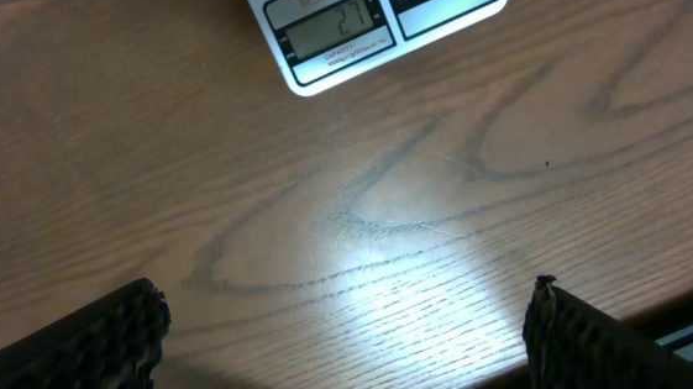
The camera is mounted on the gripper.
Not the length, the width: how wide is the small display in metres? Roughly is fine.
0.02 metres
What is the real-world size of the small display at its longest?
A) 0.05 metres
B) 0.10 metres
A) 0.05 metres
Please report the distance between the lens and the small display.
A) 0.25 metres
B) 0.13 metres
A) 0.25 metres
